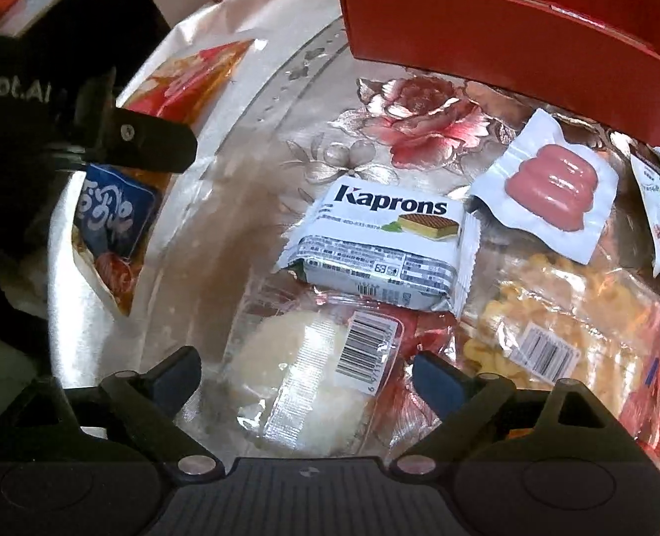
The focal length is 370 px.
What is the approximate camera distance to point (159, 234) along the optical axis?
0.202 m

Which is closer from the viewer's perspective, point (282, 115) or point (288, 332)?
point (288, 332)

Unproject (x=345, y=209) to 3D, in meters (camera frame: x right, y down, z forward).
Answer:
(0.007, -0.026, 0.161)

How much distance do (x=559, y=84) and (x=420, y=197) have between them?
0.129m

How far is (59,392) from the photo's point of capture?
0.066 meters

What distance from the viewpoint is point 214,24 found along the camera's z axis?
0.259m

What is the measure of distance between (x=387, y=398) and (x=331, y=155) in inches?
5.16

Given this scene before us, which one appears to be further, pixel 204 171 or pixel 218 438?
pixel 204 171

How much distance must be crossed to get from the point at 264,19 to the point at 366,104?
0.158 m

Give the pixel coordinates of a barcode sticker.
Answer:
(367, 349)

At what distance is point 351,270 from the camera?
0.143m

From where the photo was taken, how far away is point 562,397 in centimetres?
7.2

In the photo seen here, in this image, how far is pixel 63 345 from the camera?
0.184m

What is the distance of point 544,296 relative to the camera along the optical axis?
153mm

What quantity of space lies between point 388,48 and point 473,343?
0.611ft

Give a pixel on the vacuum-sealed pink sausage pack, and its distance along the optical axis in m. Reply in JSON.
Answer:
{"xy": [553, 197], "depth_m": 0.159}

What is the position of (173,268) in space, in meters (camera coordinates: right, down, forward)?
(-0.086, 0.000, 0.191)

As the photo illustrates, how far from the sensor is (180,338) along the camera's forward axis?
175mm

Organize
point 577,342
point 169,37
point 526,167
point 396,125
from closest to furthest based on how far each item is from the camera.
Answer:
point 577,342 < point 526,167 < point 396,125 < point 169,37
